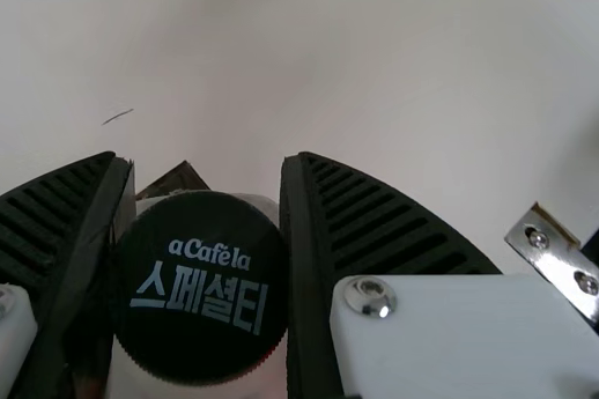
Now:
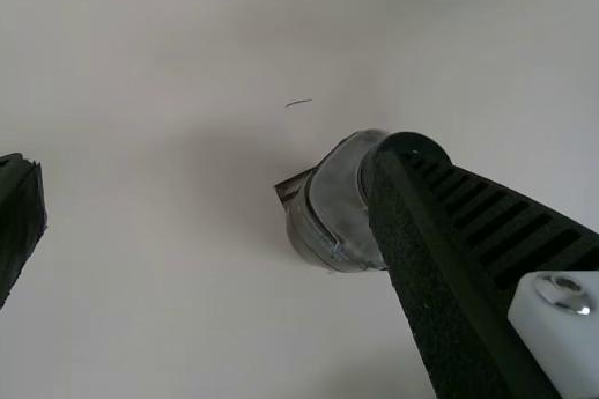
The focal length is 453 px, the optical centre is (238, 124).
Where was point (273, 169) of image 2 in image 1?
hidden
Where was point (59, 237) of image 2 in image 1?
out of view
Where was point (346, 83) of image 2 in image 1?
[171, 80]
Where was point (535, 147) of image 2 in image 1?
[398, 100]
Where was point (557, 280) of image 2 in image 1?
on the gripper
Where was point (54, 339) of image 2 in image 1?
out of view
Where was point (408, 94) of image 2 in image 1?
[245, 75]
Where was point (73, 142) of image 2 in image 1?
out of view
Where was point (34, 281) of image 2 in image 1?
out of view
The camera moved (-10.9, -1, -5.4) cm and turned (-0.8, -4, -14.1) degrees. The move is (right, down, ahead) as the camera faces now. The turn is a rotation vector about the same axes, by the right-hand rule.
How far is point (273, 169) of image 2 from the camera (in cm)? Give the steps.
In image 1: hidden, so can't triangulate
Estimated depth: about 36.0 cm
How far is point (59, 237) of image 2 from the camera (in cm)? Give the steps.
In image 1: out of view, so can't triangulate
Estimated depth: about 33.2 cm
